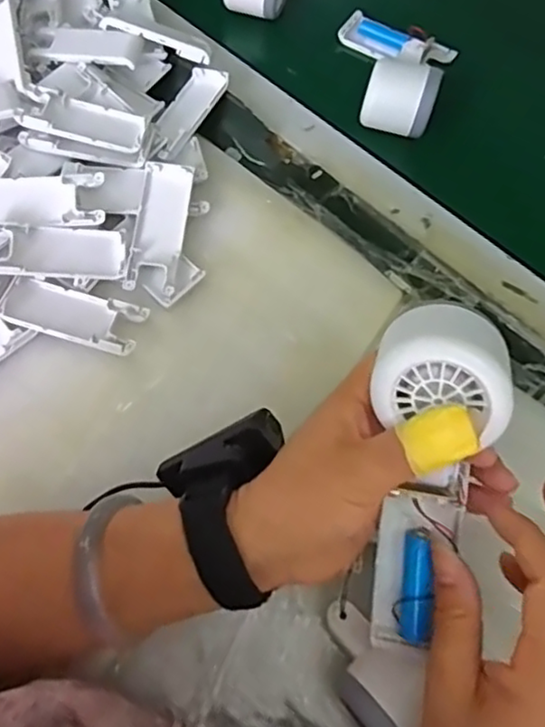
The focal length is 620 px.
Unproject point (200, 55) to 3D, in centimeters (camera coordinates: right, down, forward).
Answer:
(-6.5, -27.9, 52.6)

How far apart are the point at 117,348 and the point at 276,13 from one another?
1.251 feet

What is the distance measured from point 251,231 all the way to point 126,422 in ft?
0.57

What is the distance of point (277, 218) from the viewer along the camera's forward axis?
19.34 inches

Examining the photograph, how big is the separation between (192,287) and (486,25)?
579mm

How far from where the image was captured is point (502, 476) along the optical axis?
1.062ft

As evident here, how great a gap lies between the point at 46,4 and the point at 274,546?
518 millimetres

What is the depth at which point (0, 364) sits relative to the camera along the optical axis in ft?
1.43

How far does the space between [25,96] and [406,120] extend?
0.32 metres

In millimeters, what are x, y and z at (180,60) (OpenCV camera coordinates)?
(-83, -275, 526)

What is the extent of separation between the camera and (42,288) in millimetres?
444

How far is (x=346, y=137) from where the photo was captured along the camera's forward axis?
536 mm

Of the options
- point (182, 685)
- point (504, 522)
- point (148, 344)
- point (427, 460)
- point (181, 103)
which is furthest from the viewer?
point (181, 103)

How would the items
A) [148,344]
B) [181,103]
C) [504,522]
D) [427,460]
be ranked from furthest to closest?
[181,103] > [148,344] > [504,522] > [427,460]

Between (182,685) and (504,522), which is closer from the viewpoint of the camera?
(504,522)

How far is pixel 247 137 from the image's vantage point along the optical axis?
20.51 inches

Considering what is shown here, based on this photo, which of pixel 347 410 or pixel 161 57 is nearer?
pixel 347 410

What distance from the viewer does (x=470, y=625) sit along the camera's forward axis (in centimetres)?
31.0

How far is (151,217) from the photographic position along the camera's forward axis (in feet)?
1.52

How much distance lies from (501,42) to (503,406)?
0.67 meters

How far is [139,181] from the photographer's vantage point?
469 millimetres

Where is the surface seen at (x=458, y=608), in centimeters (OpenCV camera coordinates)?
(8.1, 10.7, 31.4)
